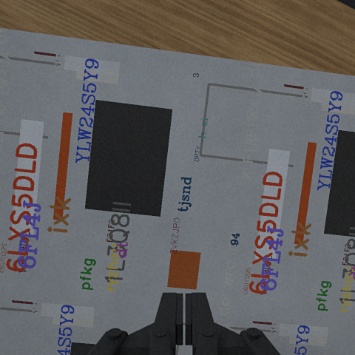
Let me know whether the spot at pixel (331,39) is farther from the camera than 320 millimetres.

No.

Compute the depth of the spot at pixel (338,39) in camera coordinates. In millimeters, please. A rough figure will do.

Around 188 millimetres.

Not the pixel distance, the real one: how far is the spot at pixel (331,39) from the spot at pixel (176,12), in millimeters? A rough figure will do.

Around 74 millimetres.

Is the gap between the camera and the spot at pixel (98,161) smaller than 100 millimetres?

No.

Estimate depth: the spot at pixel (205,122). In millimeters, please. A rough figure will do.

Around 189 millimetres.

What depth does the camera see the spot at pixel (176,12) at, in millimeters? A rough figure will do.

Around 185 millimetres.

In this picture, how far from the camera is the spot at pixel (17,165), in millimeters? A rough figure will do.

Around 188 millimetres.

